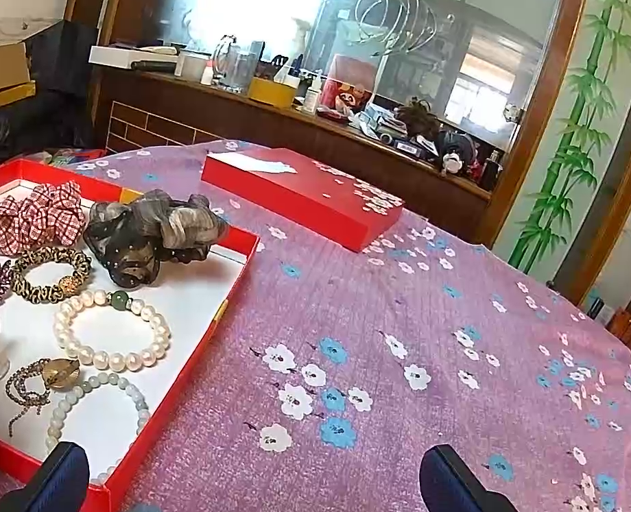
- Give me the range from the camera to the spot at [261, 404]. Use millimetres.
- Close to 229mm.
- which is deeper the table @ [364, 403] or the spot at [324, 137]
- The spot at [324, 137].
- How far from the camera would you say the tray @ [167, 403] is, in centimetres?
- 17.9cm, roughly.
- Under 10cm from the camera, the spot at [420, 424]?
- no
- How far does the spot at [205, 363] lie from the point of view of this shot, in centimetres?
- Roughly 24.2cm.
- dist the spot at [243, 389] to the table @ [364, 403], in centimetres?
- About 8.2cm apart.
